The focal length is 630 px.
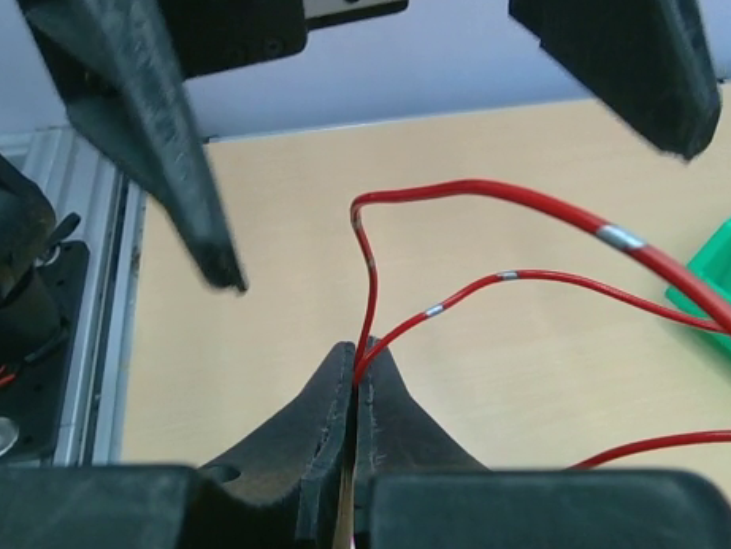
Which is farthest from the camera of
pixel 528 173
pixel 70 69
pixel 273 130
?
pixel 273 130

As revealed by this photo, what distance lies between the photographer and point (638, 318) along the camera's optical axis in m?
0.469

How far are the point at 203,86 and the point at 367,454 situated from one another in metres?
0.627

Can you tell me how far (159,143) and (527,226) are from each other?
0.476 metres

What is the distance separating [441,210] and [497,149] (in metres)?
0.109

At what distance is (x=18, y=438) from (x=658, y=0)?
43.7 cm

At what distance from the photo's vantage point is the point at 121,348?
1.523 ft

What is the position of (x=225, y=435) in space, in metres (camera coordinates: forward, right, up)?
(0.413, -0.091, -0.106)

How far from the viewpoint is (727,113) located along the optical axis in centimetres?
65.3

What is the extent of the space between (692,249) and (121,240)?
48.5 cm

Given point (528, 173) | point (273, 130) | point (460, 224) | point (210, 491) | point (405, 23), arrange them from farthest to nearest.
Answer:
point (273, 130)
point (405, 23)
point (528, 173)
point (460, 224)
point (210, 491)

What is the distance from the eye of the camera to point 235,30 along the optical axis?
0.154 metres

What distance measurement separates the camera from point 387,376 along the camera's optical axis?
117mm

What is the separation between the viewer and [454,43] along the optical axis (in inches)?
25.99

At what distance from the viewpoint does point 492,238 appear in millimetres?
531

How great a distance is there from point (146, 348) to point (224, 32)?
0.354 meters

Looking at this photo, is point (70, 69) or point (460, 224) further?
point (460, 224)

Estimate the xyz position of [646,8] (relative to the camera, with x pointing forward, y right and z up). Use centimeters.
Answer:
(11.6, 5.3, 5.0)

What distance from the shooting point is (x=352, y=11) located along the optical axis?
169 millimetres

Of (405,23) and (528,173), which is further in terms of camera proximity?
(405,23)

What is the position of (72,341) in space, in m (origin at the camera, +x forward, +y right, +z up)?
(0.462, -0.214, -0.049)

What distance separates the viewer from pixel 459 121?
2.140ft
